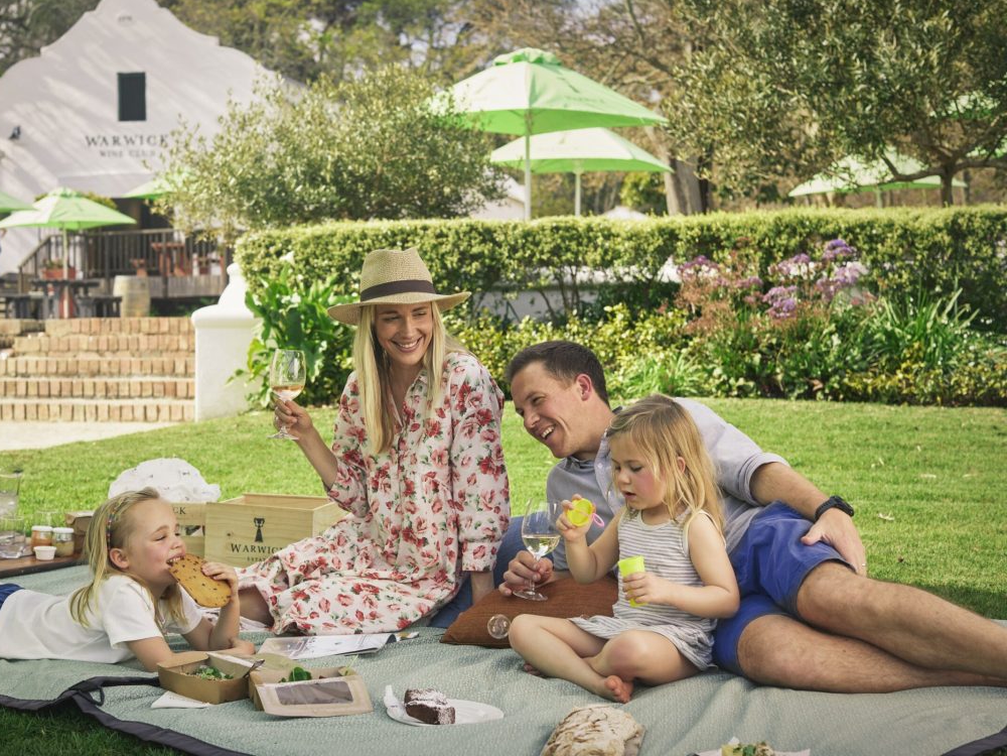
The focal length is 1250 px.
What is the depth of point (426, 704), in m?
3.914
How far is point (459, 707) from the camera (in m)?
3.961
